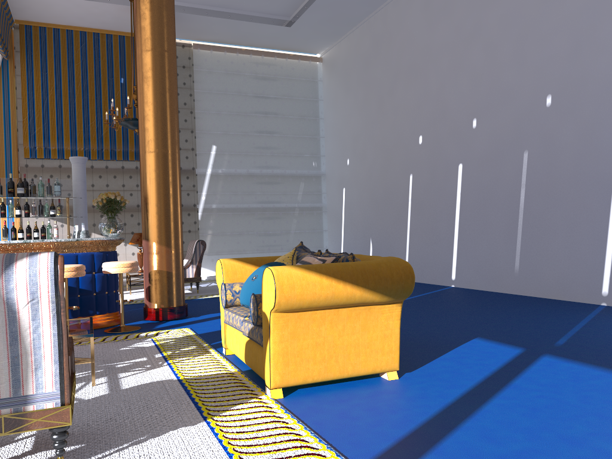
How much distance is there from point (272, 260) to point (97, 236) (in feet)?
28.5

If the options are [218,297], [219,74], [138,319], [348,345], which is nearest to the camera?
[348,345]

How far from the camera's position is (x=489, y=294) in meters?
8.12

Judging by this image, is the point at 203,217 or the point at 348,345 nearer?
the point at 348,345

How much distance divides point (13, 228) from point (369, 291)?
5.41 m

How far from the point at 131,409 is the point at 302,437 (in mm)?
1181

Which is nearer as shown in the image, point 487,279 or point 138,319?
point 138,319

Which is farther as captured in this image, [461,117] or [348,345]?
[461,117]

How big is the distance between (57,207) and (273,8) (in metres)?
7.12

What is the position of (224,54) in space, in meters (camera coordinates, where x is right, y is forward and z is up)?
(-2.32, 13.21, 4.51)

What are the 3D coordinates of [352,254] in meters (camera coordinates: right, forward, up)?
(0.25, 3.70, -0.14)

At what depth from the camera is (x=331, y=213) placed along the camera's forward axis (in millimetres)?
13999

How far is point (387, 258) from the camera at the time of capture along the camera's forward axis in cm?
361

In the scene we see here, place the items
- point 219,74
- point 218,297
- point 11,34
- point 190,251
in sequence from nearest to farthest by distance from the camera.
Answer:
1. point 218,297
2. point 190,251
3. point 11,34
4. point 219,74

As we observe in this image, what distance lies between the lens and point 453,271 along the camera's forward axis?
9406mm

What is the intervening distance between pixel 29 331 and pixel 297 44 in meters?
12.5

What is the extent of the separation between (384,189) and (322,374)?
8.40 meters

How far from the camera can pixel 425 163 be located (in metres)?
10.1

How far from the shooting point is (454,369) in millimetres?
3890

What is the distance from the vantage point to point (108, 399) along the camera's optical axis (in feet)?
11.2

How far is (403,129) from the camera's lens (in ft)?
35.2

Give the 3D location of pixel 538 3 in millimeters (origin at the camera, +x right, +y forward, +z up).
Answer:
(3121, 7477, 3262)

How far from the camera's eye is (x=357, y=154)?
1260 cm
